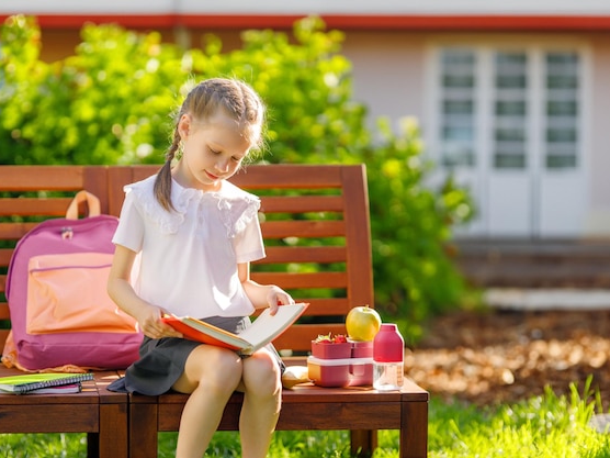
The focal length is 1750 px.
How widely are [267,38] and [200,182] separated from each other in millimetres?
5135

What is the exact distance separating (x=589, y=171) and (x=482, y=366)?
11.3 meters

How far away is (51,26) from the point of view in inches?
778

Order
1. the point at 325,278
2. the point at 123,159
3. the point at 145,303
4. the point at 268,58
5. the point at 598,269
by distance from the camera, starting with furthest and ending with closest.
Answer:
the point at 598,269
the point at 268,58
the point at 123,159
the point at 325,278
the point at 145,303

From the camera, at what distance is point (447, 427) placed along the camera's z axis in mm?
6680

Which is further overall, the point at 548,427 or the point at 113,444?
the point at 548,427

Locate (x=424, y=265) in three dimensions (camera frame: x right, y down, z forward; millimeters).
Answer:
(766, 233, 11240)

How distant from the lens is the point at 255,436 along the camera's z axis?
4.69m

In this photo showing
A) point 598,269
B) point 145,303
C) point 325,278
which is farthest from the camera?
point 598,269

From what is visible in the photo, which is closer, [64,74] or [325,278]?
[325,278]

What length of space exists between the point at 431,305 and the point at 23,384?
823 cm

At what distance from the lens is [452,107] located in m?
20.7

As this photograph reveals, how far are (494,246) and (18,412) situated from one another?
1380 centimetres

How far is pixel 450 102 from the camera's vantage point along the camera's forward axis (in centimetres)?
2072

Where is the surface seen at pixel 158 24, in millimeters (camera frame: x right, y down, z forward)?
(-1672, -2330, 19928)

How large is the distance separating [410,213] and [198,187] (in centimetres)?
593

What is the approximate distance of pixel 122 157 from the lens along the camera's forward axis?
26.1 ft

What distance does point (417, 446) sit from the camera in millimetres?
4810

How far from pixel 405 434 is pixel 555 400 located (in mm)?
2324

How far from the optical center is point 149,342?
4.96 m

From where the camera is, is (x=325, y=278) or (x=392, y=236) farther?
(x=392, y=236)

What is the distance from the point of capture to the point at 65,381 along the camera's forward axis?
15.8 feet

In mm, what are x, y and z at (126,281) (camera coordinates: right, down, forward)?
(-498, 147, 4877)
